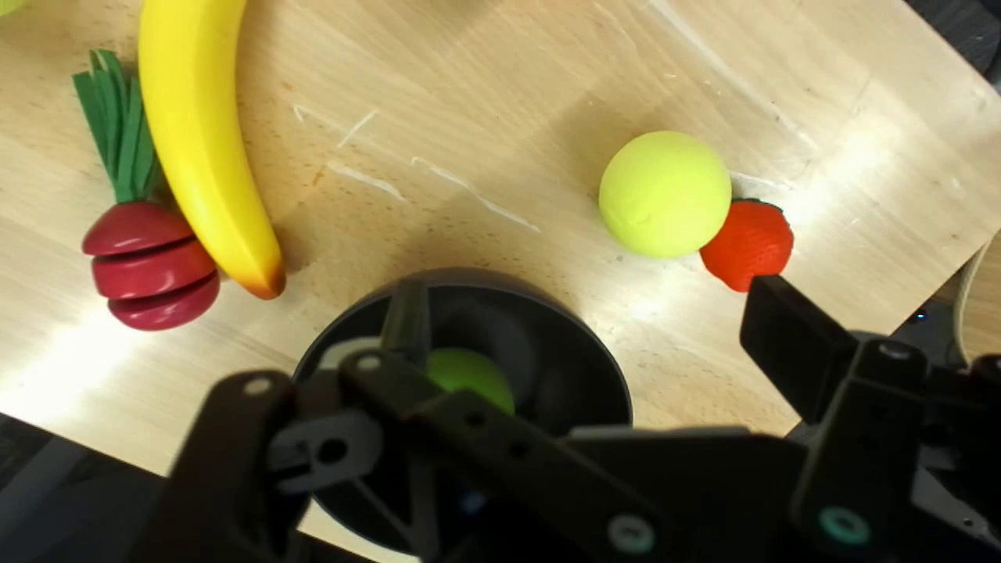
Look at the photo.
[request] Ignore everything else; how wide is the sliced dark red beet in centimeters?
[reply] 2.1 cm
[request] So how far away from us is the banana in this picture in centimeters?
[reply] 25.2 cm
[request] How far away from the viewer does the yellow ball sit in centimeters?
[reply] 25.5 cm
